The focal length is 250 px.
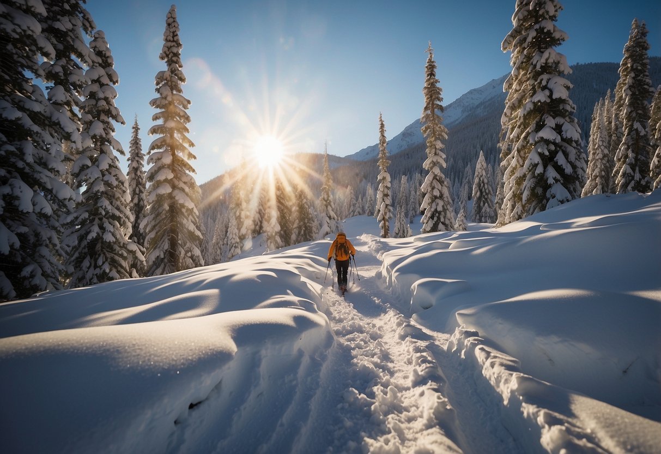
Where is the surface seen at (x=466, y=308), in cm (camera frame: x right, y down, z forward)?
(269, 161, 491)

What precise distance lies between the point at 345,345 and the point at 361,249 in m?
16.1

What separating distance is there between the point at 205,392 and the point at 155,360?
61 cm

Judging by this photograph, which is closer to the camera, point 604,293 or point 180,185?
point 604,293

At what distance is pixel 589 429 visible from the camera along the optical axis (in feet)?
7.09

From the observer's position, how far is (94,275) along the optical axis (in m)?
12.1

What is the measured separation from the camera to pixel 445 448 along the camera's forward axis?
7.90 ft

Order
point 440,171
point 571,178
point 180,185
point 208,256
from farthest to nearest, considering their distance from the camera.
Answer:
point 208,256 → point 440,171 → point 180,185 → point 571,178

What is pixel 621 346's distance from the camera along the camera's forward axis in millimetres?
2973

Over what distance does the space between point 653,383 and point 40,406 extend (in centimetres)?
591

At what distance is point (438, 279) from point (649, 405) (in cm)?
414

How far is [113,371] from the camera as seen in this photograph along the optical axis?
229 centimetres

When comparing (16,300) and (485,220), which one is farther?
(485,220)

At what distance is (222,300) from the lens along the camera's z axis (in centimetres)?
511

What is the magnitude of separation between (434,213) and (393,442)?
21.1 metres

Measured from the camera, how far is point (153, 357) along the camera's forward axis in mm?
2564

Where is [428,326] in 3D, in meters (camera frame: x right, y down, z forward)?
(2.15, 2.18, 5.45)

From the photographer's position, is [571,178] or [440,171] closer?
[571,178]

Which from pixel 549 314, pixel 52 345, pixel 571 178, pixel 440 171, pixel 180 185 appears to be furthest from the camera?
pixel 440 171

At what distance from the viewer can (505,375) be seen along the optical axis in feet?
10.1

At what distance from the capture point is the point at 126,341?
8.85 ft

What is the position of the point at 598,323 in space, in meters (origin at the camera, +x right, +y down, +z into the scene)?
(3.54, 1.28, 3.27)

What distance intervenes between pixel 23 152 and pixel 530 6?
21.5m
